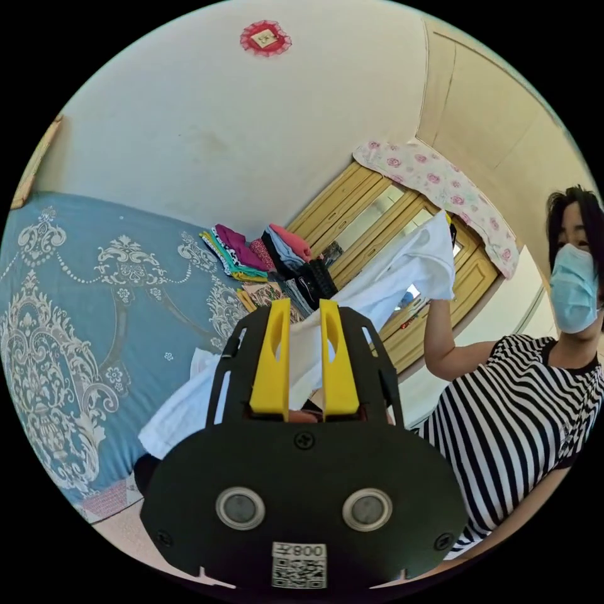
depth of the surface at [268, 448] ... 4.4 cm.
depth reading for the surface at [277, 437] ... 4.7 cm.
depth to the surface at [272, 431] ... 4.9 cm.
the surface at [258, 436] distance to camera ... 4.7 cm.
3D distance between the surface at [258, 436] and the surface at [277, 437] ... 0.6 cm.
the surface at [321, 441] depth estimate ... 4.7 cm.
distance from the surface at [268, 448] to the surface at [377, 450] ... 3.5 cm.
